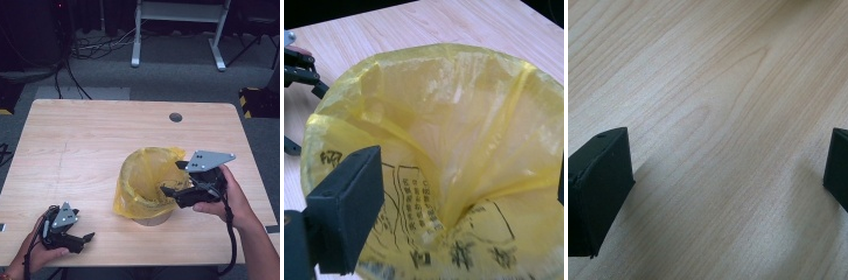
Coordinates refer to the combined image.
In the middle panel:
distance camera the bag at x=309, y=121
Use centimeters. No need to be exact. 14cm.
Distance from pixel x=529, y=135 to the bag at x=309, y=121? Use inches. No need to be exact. 5in.
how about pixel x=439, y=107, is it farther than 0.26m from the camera Nope.
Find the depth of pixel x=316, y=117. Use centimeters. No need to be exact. 14cm.
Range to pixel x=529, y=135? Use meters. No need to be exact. 0.17m.
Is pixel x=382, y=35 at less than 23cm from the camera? Nope.
